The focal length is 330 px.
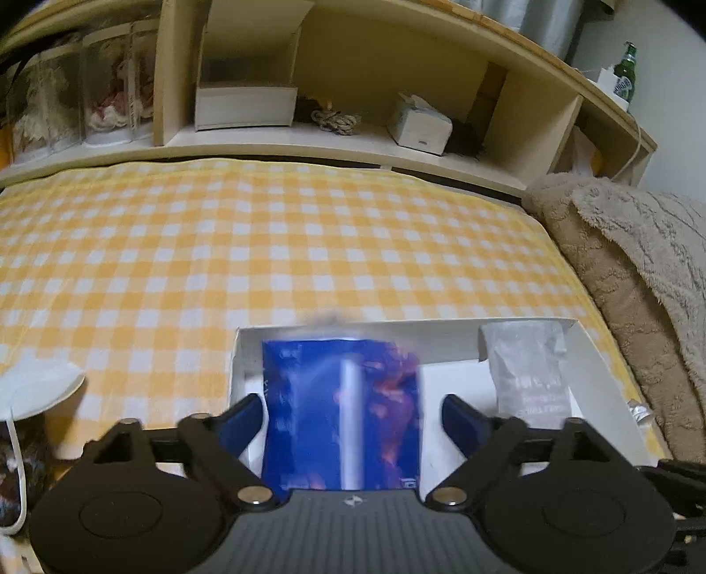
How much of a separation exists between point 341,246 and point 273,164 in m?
0.196

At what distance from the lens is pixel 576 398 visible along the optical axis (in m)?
0.274

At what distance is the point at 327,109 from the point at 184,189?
1.188 ft

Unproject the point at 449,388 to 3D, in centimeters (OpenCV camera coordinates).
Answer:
(7.5, 5.1, 24.2)

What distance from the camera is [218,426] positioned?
9.7 centimetres

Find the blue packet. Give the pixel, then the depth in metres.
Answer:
(342, 411), 0.105 metres

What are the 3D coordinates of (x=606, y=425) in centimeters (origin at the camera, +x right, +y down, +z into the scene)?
(24.4, 10.0, 23.5)

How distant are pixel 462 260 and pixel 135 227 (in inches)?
14.95

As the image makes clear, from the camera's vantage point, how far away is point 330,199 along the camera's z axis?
0.392m

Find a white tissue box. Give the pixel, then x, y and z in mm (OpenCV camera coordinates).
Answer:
(419,125), at (122, -353, 508)

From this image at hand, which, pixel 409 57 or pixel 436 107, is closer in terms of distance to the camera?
pixel 409 57

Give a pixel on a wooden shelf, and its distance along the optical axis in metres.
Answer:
(309, 136), 0.479 metres

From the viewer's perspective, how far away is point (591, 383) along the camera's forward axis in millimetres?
259

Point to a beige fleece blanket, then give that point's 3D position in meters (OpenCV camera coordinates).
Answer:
(627, 247), at (0.401, -0.109, 0.345)

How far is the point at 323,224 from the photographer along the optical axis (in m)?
0.358

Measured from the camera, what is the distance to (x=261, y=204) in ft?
1.172

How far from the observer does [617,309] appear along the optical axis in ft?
1.223

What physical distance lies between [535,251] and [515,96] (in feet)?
1.448

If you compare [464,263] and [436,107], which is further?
[436,107]

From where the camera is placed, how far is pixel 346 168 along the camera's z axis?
1.498 ft

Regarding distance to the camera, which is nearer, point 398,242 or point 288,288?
point 288,288

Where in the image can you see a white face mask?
[35,389]

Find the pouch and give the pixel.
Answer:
(527, 371)
